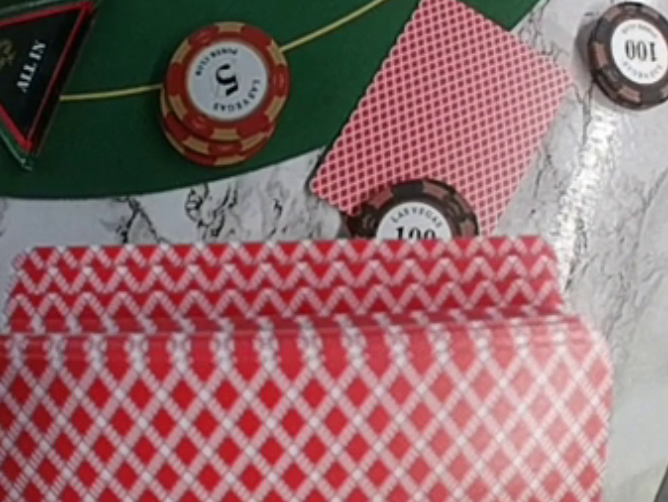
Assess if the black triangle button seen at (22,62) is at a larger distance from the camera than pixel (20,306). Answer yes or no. yes
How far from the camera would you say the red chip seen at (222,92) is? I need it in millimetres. 209 millimetres
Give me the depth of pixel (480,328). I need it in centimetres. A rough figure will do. 6 centimetres
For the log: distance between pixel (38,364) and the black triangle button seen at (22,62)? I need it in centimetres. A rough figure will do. 20 centimetres
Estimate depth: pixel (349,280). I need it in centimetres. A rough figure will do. 7 centimetres
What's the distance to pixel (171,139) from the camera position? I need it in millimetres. 215 millimetres
